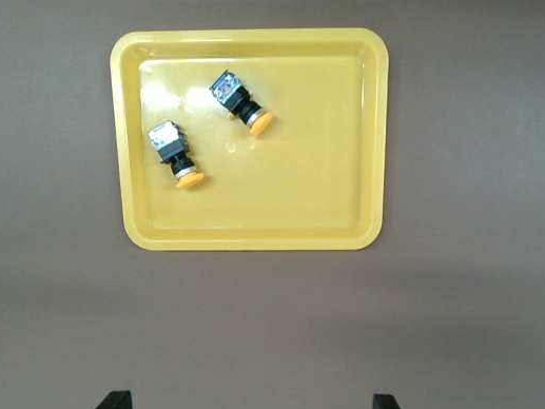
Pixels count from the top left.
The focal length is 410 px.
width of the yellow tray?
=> 0.335m.
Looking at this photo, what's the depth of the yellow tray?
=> 0.543m.
